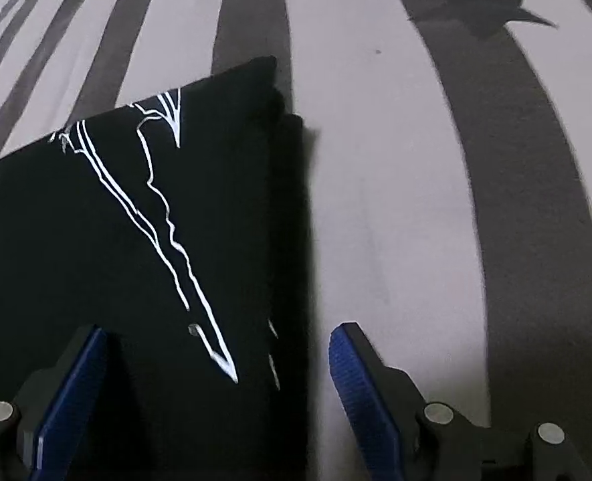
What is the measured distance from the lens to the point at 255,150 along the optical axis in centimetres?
12.0

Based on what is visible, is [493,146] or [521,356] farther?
[493,146]

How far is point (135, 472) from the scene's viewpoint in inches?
3.67

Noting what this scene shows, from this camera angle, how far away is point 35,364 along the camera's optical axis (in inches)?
4.38

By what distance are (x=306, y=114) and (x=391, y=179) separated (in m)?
0.04

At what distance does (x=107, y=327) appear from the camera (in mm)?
111

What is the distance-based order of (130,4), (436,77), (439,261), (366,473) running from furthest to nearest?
(130,4)
(436,77)
(439,261)
(366,473)

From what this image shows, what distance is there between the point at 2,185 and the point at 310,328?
0.14 m

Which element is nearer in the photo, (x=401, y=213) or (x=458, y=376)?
(x=458, y=376)

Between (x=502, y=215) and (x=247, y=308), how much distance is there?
8.0cm

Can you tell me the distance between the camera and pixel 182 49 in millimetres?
203

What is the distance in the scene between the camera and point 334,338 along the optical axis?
4.20 inches

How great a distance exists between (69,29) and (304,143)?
0.909ft

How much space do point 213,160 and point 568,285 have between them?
112 millimetres

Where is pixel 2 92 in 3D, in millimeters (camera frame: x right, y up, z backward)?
(-244, 126, -268)

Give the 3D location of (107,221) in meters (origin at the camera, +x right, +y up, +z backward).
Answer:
(-0.061, 0.006, -0.124)

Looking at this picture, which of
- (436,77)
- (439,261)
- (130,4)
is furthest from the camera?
(130,4)

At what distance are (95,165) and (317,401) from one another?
0.351 ft

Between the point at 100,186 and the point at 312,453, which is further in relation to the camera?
the point at 100,186

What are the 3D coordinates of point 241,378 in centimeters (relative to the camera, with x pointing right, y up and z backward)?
(-1.3, -3.5, -9.9)

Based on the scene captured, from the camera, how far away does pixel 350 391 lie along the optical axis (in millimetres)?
95

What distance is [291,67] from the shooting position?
0.17m

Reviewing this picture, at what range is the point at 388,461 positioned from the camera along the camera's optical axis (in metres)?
0.07
